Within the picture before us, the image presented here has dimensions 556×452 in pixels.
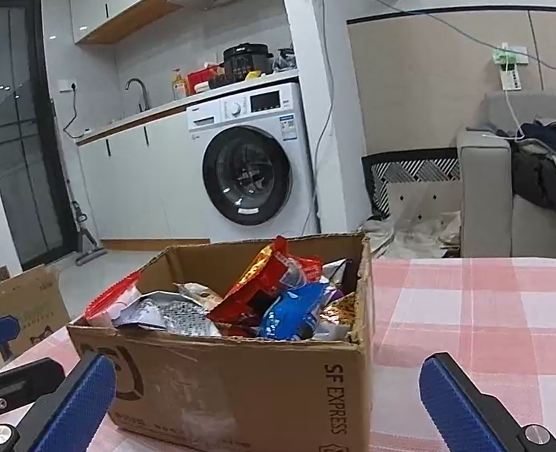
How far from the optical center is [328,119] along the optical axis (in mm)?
1829

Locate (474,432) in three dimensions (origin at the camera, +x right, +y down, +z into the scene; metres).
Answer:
(0.047, 0.047, 0.068)

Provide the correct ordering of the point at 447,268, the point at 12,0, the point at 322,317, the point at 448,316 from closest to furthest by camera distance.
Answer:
the point at 322,317 → the point at 448,316 → the point at 447,268 → the point at 12,0

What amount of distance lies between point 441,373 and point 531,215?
1472 mm

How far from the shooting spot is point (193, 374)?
0.22 m

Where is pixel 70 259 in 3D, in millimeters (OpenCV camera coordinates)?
(-1677, 249, 2669)

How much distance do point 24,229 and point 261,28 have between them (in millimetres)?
2295

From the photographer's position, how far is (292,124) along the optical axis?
5.942 feet

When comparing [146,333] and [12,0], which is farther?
[12,0]

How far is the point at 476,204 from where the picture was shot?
1.33 meters

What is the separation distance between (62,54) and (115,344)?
3.19m

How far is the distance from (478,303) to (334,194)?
154.4cm

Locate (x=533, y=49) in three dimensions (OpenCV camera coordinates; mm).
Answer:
(1654, -1177, 1783)

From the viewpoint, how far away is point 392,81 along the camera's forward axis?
222.5cm

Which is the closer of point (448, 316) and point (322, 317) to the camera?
point (322, 317)

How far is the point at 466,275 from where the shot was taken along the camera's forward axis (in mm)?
466

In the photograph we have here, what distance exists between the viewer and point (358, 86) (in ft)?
7.67

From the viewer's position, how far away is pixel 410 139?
228.2cm

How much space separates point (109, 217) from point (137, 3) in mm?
1669

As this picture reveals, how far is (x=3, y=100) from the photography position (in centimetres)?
214.2

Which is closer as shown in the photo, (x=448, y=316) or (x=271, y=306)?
(x=271, y=306)

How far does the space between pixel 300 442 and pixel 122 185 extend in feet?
8.67

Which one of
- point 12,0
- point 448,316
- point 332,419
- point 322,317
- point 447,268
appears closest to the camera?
point 332,419
